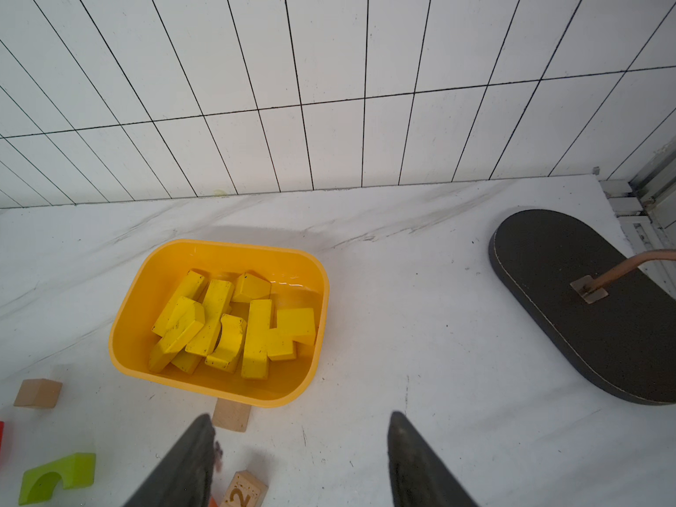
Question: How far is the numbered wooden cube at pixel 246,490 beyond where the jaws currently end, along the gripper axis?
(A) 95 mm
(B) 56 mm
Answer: (A)

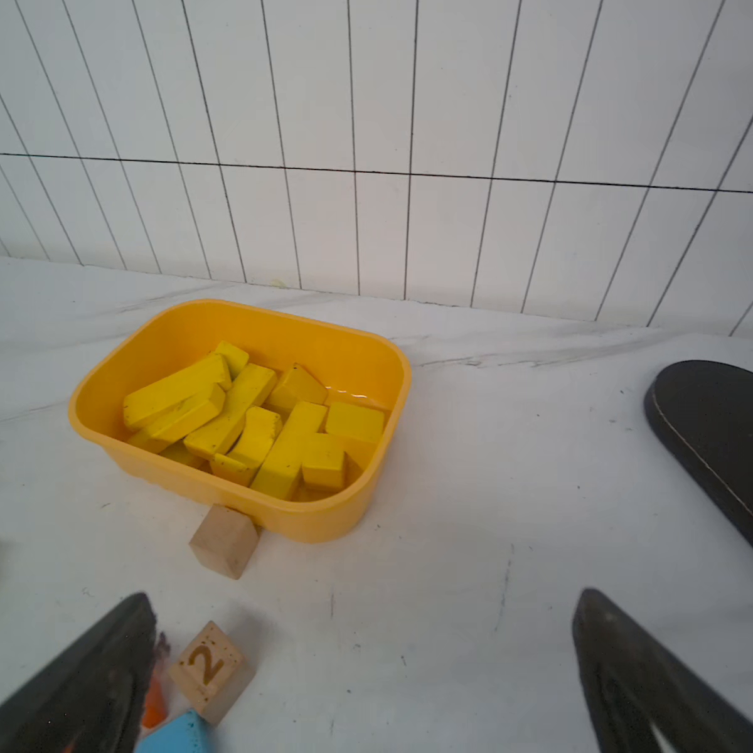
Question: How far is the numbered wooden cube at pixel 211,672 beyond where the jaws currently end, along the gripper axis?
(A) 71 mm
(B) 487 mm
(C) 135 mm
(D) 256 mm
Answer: (A)

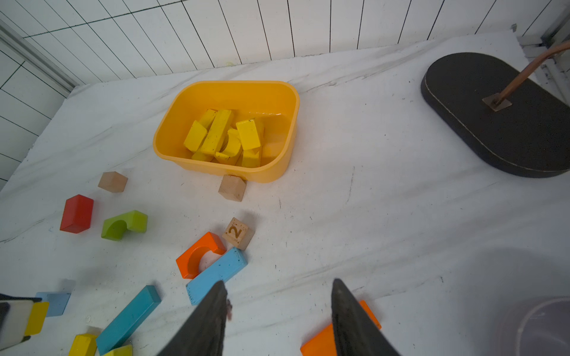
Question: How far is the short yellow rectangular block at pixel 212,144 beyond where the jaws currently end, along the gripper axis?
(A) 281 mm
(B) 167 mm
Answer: (A)

